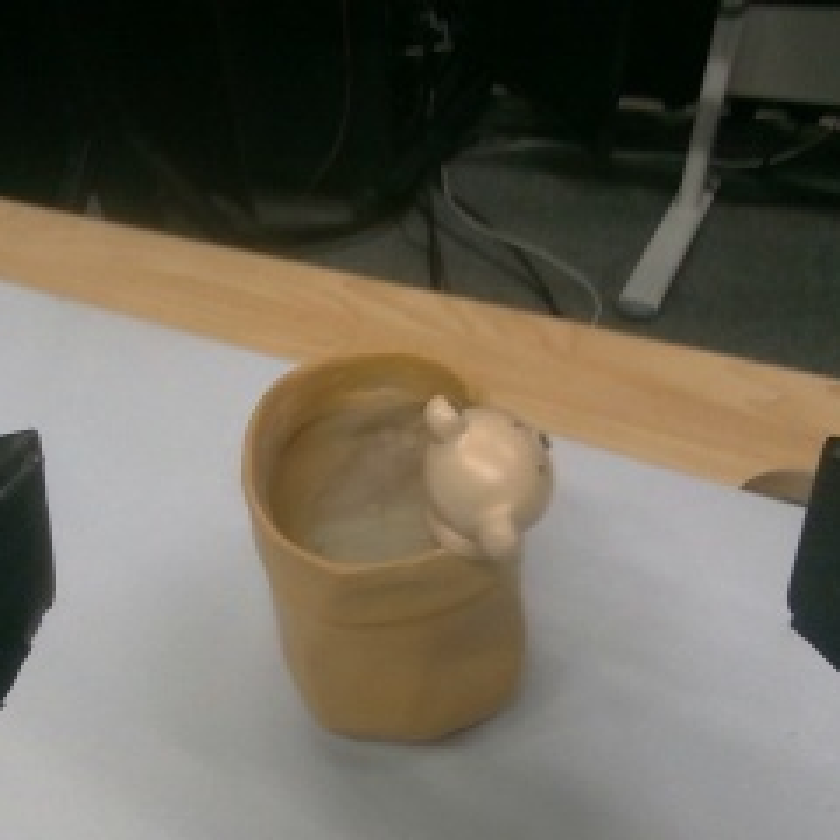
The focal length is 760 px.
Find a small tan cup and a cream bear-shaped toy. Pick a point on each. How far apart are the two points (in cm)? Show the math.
Small tan cup: at (397, 610), depth: about 17.1 cm
Cream bear-shaped toy: at (488, 470), depth: about 15.4 cm
Offset in the image plane: about 3.7 cm
Depth offset = 17.1 - 15.4 = 1.7 cm
Distance = sqrt(offset in the image plane^2 + depth offset^2) = sqrt(3.7^2 + 1.7^2) = 4.1 cm
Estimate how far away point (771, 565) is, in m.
0.243
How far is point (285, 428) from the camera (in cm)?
21.2
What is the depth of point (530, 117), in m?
1.911
